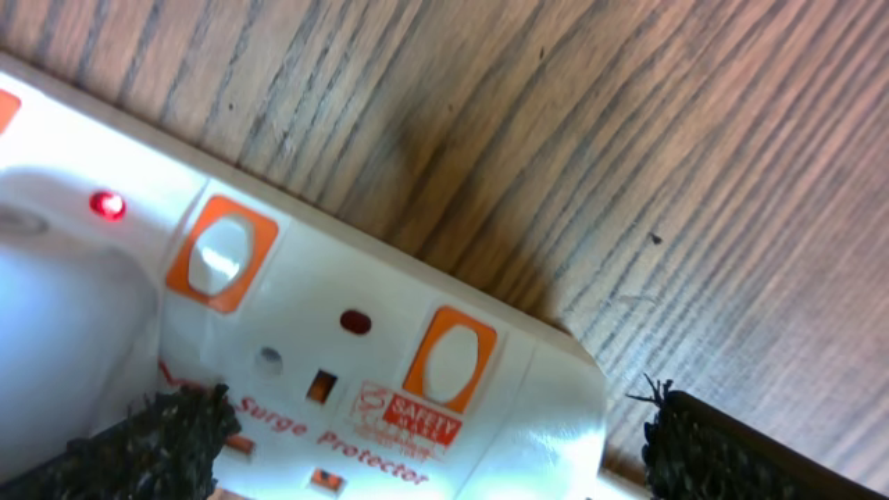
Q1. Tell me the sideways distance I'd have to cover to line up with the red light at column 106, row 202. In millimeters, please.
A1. 66 millimeters left, roughly.

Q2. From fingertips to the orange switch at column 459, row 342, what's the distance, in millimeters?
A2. Distance is 16 millimeters.

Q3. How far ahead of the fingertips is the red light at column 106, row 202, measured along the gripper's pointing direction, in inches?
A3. 0.5 inches or so.

